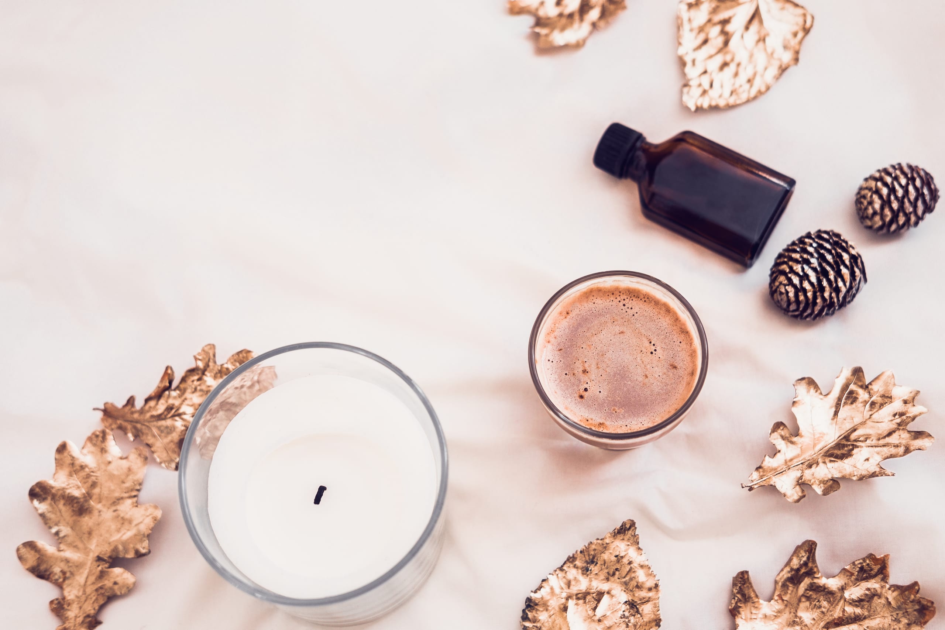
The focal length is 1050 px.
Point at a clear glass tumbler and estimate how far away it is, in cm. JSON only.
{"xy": [630, 282], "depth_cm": 45.1}
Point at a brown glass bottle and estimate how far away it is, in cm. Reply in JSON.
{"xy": [699, 189], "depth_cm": 46.7}
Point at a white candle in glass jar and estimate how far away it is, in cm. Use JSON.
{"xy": [320, 485], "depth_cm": 41.0}
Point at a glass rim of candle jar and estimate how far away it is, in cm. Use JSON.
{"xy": [263, 590], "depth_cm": 37.7}
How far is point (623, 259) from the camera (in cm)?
47.8
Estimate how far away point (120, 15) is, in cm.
50.6
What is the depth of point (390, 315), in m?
0.476
